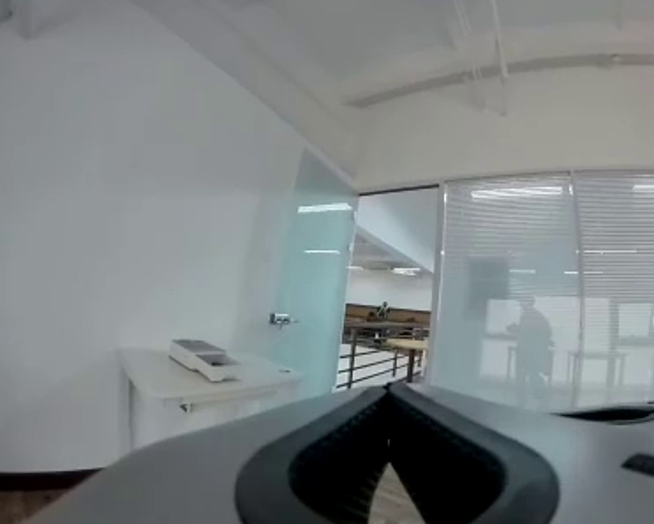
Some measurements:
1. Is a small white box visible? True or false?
True.
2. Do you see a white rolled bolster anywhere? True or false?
False.
